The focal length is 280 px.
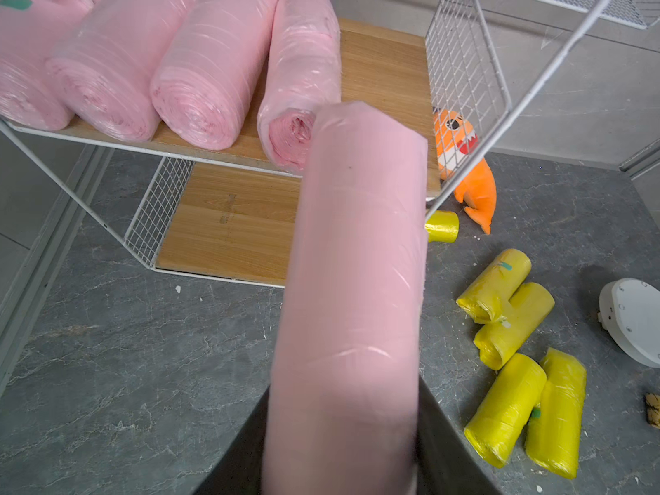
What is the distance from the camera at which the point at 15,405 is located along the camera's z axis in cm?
32.4

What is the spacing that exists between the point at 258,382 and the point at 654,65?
0.828 metres

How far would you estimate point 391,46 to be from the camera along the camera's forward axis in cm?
26.4

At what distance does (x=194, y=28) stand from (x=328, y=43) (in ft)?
0.272

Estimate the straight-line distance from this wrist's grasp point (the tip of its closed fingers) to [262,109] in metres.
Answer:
0.143

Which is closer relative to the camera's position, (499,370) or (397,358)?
(397,358)

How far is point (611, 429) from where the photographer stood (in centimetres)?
39.5

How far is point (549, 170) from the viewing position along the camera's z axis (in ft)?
1.979

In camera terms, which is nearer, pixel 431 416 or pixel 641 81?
pixel 431 416

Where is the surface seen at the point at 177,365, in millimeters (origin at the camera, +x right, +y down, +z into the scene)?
(-187, 135, 358)

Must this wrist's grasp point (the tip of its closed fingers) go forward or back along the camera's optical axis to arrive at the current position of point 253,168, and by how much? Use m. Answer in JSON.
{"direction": "forward", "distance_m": 0.102}

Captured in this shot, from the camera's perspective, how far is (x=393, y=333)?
0.235 ft

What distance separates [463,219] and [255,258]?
1.247 feet

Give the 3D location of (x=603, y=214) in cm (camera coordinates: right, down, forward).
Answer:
(60.0, -6.8, 57.2)

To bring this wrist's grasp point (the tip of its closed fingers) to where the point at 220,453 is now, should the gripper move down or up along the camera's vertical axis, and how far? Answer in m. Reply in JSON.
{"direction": "down", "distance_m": 0.171}

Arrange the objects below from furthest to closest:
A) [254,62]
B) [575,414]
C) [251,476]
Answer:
[575,414] > [254,62] > [251,476]

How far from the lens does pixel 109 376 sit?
13.58 inches

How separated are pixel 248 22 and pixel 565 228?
0.654m

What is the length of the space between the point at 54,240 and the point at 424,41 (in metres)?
0.544

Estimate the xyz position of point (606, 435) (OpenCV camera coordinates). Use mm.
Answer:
(403, 257, 391)

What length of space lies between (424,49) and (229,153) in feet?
0.730

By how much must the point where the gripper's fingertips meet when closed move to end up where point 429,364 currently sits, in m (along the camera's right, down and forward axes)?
(0.138, 0.109, 0.299)

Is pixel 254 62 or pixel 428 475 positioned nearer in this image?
pixel 428 475

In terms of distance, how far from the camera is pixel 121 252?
0.404 metres

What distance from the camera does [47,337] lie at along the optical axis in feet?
1.157

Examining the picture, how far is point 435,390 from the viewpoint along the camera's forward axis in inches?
15.12

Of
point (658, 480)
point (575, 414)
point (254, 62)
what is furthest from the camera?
point (658, 480)
